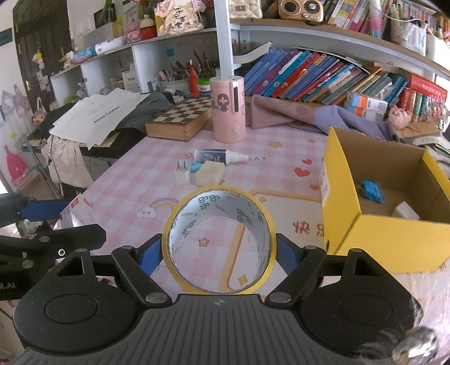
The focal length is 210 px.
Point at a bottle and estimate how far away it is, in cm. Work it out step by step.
Location: (225, 156)
Endpoints: (193, 154), (248, 158)
Size in the image = √((248 - 193)² + (158 - 154)²) = 55 px
Real size ≈ 11.9 cm
Distance = focal length · real size / size in the image = 210 · 11.9 / 55 = 45.4 cm
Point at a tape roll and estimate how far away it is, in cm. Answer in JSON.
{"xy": [210, 202], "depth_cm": 15.9}
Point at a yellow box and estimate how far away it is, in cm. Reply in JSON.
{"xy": [347, 218], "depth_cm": 20.2}
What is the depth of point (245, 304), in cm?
5.2
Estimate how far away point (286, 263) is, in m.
0.108
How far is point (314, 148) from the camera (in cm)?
49.4
